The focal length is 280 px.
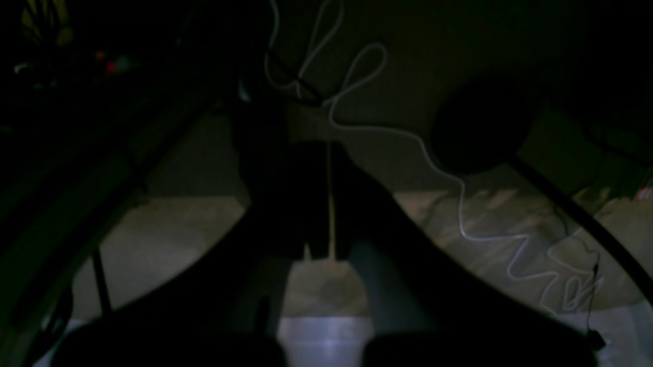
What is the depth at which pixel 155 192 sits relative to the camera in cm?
65.3

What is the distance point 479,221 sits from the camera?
778mm

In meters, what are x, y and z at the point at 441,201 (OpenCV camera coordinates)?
(0.295, 0.046, 0.726)

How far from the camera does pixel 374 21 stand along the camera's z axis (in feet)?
1.577

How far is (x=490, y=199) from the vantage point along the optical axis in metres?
0.731

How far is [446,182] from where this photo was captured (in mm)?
690

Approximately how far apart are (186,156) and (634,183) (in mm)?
1078

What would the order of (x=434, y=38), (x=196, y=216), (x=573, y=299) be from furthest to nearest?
(x=573, y=299) > (x=196, y=216) > (x=434, y=38)

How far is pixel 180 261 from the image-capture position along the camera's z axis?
77.7 centimetres

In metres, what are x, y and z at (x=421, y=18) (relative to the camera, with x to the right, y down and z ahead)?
(0.162, -0.286, 0.482)

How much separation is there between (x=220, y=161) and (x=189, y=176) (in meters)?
0.086

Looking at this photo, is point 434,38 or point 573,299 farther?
point 573,299

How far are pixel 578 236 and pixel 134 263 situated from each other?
4.234ft

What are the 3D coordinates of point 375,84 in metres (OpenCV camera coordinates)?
(0.093, -0.192, 0.541)

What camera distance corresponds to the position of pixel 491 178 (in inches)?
27.15

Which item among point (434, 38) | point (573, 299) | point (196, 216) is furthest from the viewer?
point (573, 299)

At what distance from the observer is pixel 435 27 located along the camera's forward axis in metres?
0.491

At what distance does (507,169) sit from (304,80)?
52.8 centimetres

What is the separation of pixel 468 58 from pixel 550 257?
73.5cm

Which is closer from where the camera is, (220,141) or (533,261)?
(220,141)

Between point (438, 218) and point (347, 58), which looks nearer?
point (347, 58)

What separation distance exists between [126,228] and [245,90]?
19.35 inches

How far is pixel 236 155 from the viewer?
1.990ft
